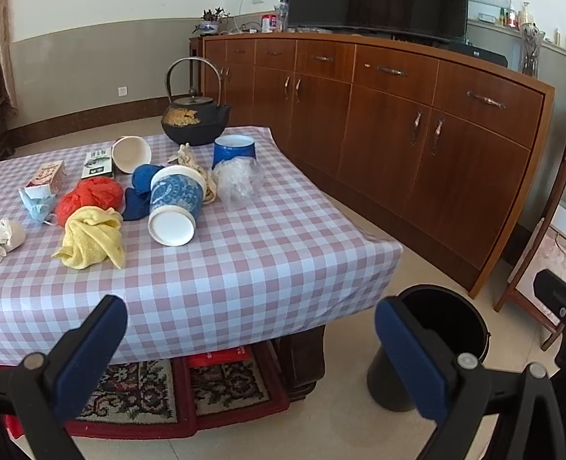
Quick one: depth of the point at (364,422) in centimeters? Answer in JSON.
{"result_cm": 56.7}
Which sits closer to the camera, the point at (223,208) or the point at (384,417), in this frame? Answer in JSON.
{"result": "point at (223,208)"}
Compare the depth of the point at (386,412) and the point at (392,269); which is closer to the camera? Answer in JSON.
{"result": "point at (392,269)"}
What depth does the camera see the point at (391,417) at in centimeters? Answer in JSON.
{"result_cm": 57.5}
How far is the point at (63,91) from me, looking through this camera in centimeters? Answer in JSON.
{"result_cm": 184.9}
